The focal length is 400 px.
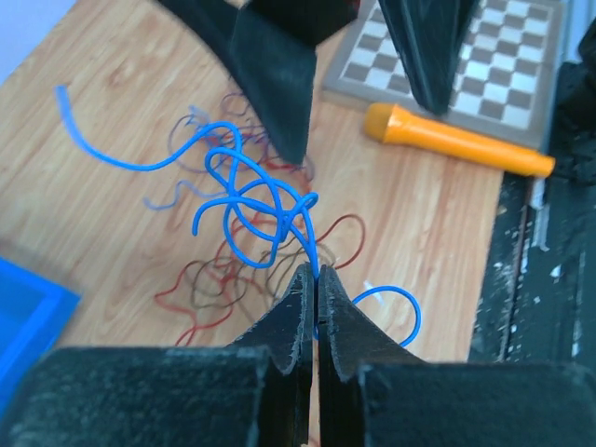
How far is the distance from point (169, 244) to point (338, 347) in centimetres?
43.1

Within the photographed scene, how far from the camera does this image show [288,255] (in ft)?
1.521

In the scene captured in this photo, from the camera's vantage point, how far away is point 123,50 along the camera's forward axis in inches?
24.41

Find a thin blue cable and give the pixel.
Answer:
[238, 192]

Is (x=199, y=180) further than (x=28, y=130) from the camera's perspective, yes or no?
No

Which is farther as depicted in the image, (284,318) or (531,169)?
(531,169)

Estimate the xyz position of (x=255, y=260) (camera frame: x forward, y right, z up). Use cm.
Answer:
(46.3, -4.8, -4.2)

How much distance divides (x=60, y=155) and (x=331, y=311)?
0.557m

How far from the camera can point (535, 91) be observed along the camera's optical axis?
0.517m

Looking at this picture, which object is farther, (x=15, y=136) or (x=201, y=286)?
(x=15, y=136)

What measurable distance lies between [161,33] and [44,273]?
15.48 inches

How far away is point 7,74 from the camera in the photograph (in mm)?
607

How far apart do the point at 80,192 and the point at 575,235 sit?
60.1 centimetres

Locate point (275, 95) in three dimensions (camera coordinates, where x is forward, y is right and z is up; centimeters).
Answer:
(22.2, -1.2, 7.0)

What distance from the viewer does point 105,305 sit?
451 millimetres

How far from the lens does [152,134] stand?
0.549m

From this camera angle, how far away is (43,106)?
0.581m

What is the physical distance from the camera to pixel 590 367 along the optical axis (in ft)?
1.265
